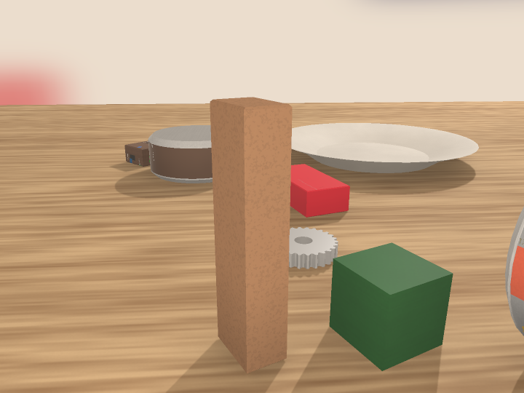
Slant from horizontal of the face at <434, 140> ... 22 degrees
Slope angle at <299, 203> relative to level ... 90 degrees
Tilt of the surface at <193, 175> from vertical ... 1 degree
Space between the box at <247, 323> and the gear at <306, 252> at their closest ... 5 cm
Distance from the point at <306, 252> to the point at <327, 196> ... 8 cm
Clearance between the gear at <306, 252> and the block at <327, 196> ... 3 cm
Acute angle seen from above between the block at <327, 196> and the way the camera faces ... 23 degrees
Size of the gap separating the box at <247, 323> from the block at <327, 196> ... 12 cm
